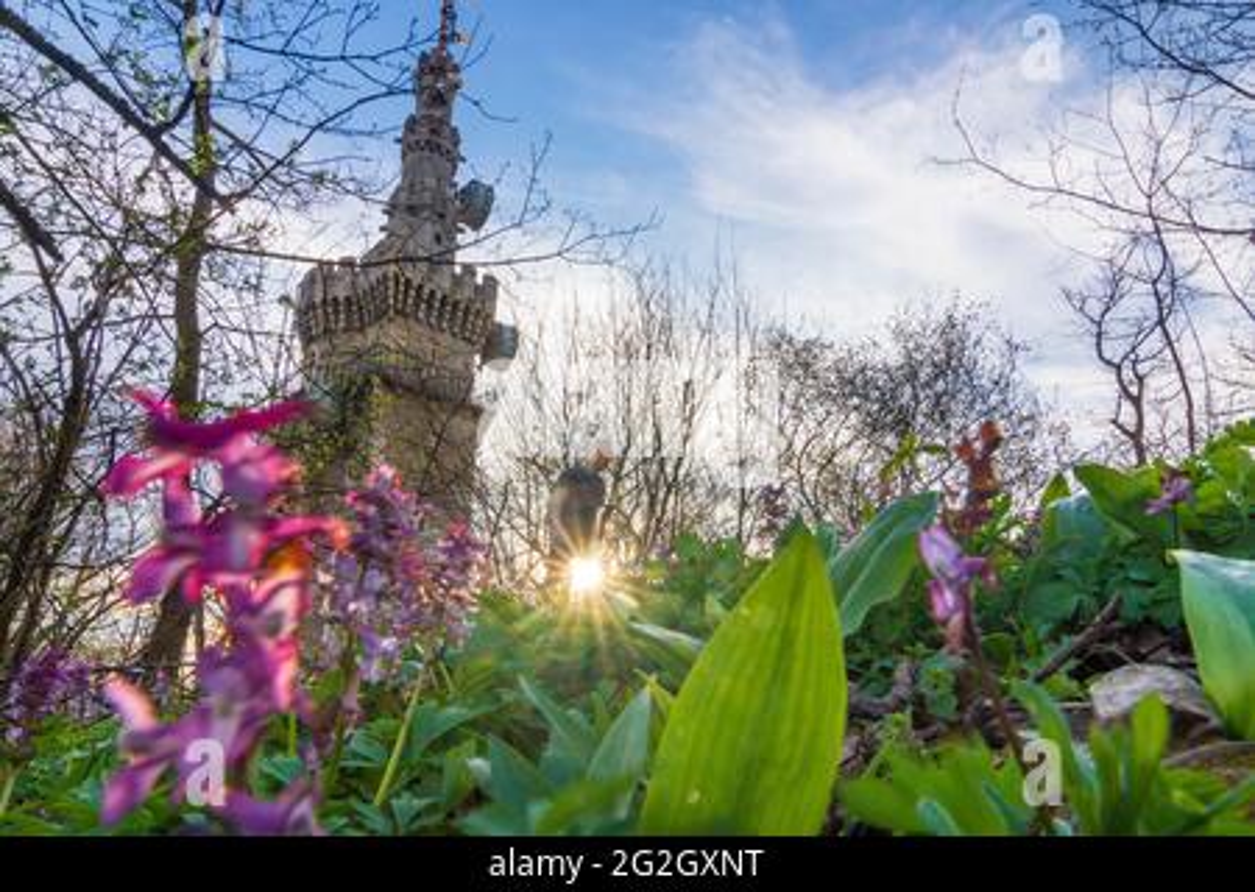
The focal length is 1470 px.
Q1. Depth reading at the flower stem at 397,748?
A1. Looks like 50.3 centimetres.

Q2. What's the front-to-back distance from the pink flower cluster at 244,589 to the point at 397,553, relative to the camera?
A2. About 11.3 centimetres.

Q3. How far apart, point to point, are the green leaf at 759,714 and the pink flower cluster at 244,589?
A3. It comes to 13.8 centimetres.

Q4. Depth of the green leaf at 759,714 from the viewer?
A4. Around 37.7 centimetres.

Q5. Find the distance between the point at 824,689 and the camera.
A5. 38.1 centimetres from the camera.

Q6. How far into the scene is the point at 807,631, counting from the camera?
A6. It's 38.1 centimetres away.

Q7. Estimate the distance from the camera to the point at 790,678.
A7. Looks like 37.9 centimetres.

